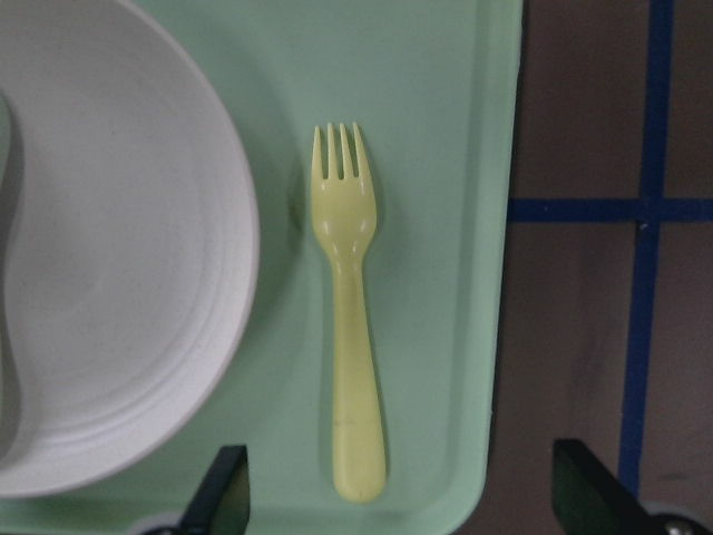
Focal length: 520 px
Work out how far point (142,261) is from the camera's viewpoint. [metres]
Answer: 0.207 metres
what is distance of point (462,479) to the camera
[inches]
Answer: 8.6 inches
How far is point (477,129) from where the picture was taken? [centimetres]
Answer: 20.6 centimetres
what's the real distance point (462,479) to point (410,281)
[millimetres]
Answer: 87 millimetres
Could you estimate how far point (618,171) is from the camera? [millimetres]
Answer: 209 millimetres
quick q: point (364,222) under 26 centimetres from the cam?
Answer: Yep
